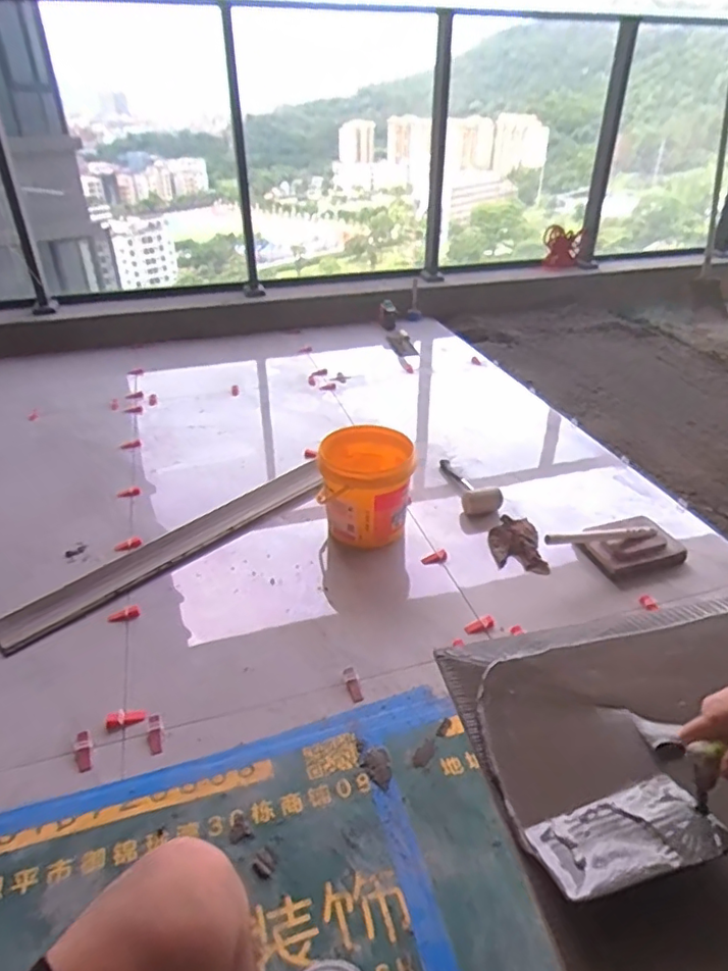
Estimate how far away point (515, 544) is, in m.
1.498
